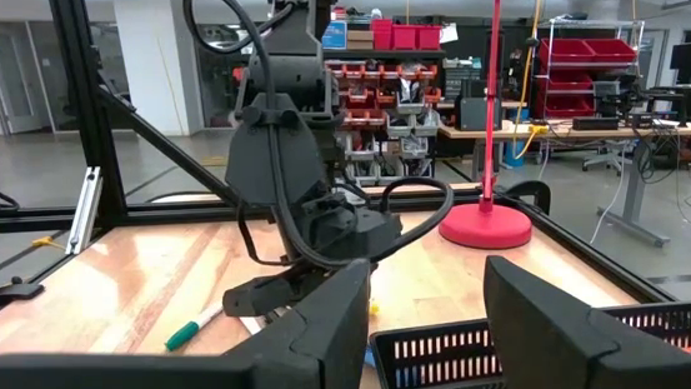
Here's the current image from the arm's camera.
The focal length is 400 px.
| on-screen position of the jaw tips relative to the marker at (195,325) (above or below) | Above. |
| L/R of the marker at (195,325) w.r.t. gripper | Left. |
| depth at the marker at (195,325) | 404 millimetres. |
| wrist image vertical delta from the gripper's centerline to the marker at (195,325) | 202 millimetres down. |
